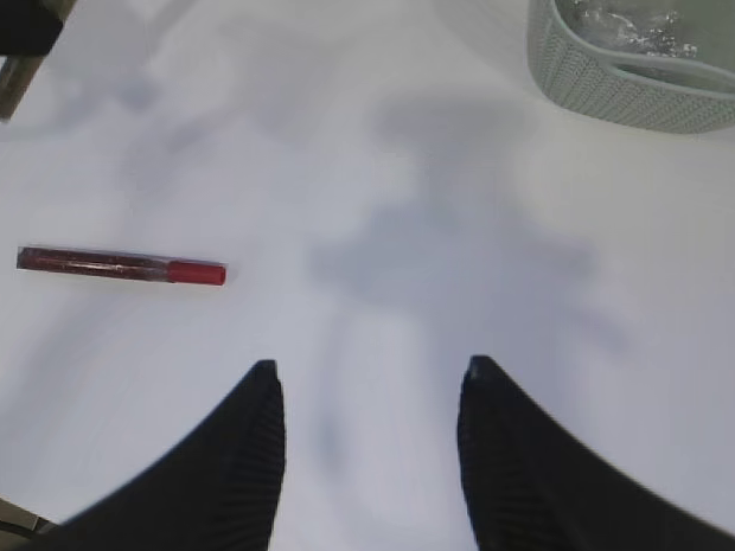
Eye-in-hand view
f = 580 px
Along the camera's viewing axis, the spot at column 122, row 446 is 13.9 inches out.
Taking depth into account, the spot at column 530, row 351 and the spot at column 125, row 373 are 9.7 inches apart.
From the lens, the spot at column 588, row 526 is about 2.6 inches away.
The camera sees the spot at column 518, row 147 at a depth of 14.5 inches.
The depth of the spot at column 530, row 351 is 13.7 inches.
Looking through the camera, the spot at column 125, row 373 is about 14.2 inches away.
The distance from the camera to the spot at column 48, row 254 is 14.4 inches.
